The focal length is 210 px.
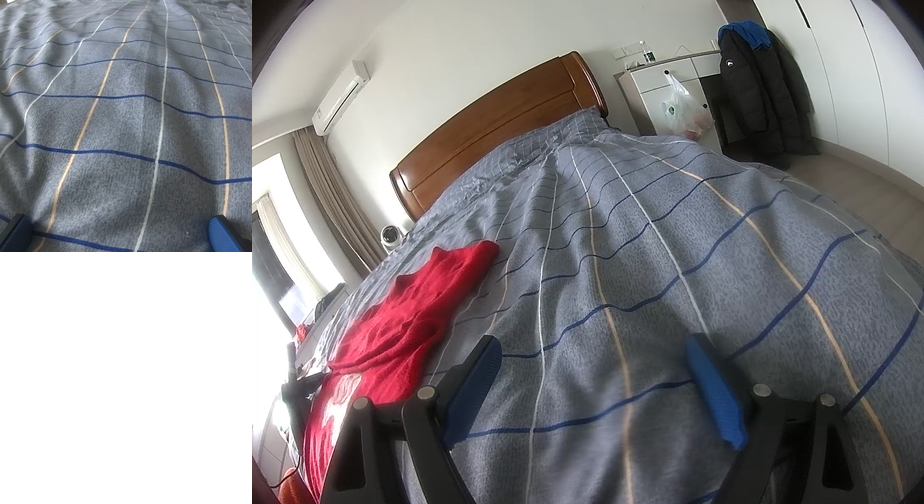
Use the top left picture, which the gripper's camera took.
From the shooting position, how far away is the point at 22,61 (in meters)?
0.232

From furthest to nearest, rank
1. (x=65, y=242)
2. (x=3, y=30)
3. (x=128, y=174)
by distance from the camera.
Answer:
(x=3, y=30), (x=128, y=174), (x=65, y=242)

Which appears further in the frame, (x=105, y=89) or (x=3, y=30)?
(x=3, y=30)

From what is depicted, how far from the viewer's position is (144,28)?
0.291 metres

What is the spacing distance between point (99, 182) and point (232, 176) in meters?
0.081

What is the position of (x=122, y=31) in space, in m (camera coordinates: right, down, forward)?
(-0.004, -0.136, 0.280)

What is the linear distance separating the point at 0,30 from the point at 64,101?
357 mm

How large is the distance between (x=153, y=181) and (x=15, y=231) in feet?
0.248

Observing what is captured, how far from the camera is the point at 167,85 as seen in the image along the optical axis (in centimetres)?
17.8

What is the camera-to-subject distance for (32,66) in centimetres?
22.0

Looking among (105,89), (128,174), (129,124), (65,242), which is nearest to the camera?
(65,242)

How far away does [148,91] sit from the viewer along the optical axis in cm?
17.4

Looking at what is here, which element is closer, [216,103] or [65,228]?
[65,228]

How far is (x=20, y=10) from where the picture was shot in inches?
21.20

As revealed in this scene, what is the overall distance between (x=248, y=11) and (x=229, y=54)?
87.8 cm

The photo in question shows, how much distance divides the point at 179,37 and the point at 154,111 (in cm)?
18.8

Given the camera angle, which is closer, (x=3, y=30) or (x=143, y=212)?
(x=143, y=212)

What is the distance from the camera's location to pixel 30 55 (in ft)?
0.799

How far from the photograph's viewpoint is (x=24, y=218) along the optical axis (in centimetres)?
9.0

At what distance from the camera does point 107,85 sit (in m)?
0.181

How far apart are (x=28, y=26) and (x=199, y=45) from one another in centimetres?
32.1

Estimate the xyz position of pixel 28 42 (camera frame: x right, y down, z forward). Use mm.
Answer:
(-147, -135, 284)

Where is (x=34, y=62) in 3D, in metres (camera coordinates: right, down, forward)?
(-0.106, -0.078, 0.226)
